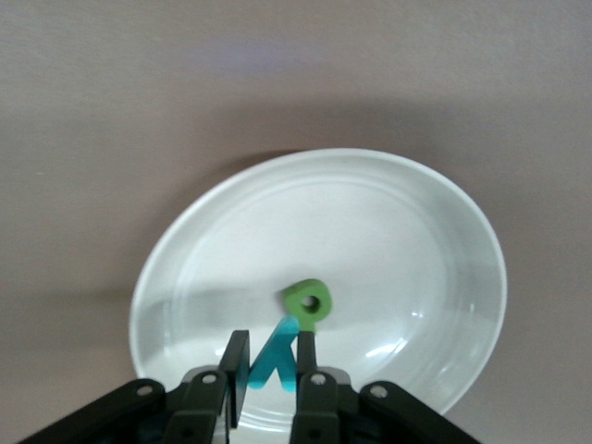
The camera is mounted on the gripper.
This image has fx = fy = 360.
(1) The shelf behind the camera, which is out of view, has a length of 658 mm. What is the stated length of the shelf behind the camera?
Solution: The stated length of the shelf is 658 mm.
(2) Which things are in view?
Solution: A white plate, a green piece, a blue piece and a black gripper are visible on a plain surface.
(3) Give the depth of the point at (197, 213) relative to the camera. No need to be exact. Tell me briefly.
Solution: Maybe 157 millimetres.
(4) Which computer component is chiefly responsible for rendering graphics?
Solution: The graphics processing unit
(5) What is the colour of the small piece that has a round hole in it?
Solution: Green
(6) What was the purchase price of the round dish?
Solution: The photo cannot show that
